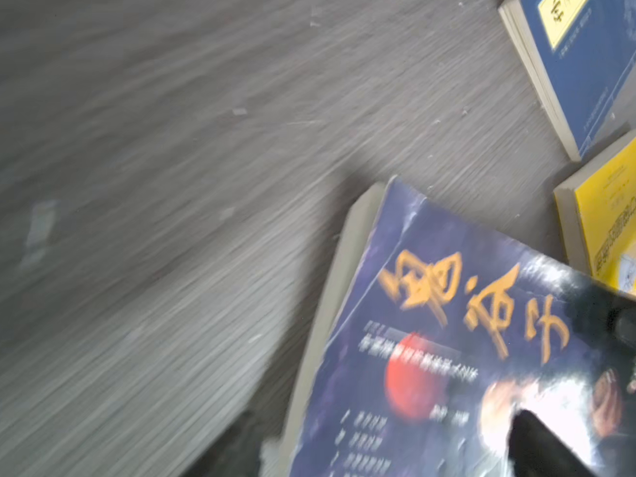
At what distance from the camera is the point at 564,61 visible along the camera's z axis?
0.21m

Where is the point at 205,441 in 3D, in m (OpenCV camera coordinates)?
(-0.049, 0.087, 0.162)

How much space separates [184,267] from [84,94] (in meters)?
0.07

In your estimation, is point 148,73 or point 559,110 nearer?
point 148,73

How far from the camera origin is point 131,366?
0.15m

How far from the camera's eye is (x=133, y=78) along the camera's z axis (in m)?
0.14

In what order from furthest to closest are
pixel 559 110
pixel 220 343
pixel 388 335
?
pixel 559 110
pixel 220 343
pixel 388 335

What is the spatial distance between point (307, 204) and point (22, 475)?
14.3 centimetres

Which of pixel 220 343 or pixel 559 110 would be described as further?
pixel 559 110

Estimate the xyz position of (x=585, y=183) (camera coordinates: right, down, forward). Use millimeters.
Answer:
(212, -41, 222)

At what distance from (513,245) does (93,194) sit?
0.19 metres

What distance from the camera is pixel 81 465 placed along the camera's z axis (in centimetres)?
14.7

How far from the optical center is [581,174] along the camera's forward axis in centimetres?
23.3

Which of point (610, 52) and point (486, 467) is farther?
point (610, 52)

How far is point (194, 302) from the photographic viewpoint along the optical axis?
156 mm

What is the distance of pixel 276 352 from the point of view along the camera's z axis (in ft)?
0.56

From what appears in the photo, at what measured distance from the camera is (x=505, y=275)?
0.505 ft

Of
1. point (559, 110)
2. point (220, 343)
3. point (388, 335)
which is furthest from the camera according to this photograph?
point (559, 110)

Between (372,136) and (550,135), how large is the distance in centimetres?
16.2

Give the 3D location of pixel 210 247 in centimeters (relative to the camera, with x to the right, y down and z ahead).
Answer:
(-4.5, 0.4, 15.7)

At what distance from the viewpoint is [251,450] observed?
9.4 centimetres

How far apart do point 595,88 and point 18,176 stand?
353 millimetres

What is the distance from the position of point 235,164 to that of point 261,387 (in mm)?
100
